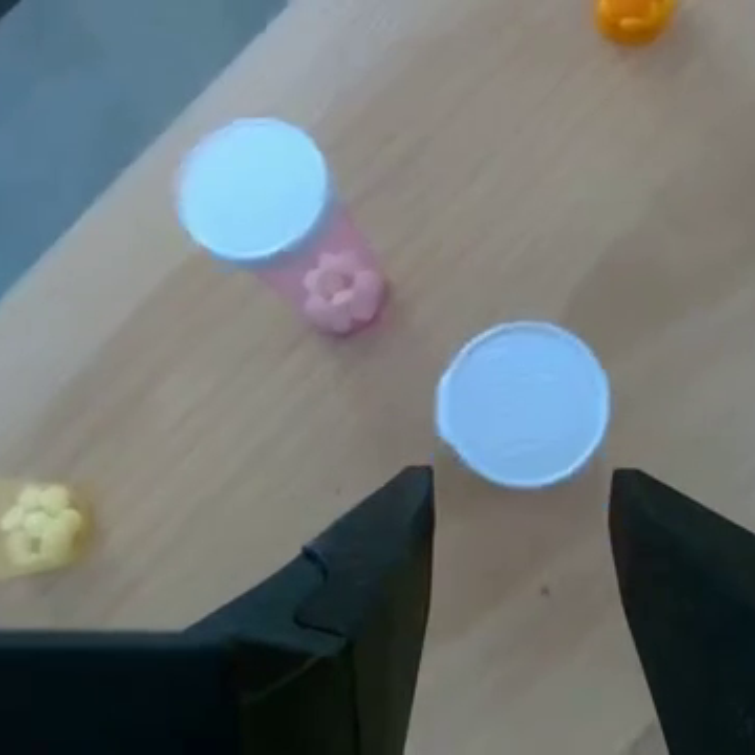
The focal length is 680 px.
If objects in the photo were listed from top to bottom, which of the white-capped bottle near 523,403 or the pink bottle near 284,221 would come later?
the white-capped bottle

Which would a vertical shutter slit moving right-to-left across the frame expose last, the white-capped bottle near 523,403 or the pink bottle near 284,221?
the pink bottle

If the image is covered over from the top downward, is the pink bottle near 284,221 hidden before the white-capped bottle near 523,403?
yes

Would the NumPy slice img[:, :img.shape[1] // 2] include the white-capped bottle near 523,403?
no

